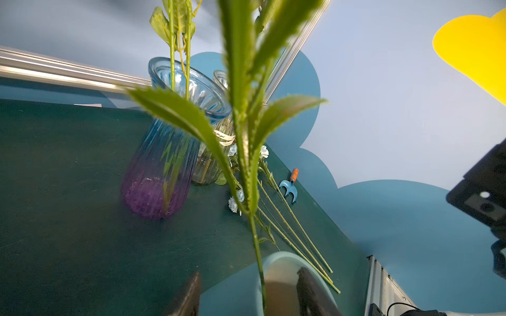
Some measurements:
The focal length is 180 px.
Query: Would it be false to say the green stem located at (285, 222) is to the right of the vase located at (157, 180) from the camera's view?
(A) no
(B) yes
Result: (A)
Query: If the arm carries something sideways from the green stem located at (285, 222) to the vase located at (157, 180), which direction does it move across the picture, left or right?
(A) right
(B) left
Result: (B)
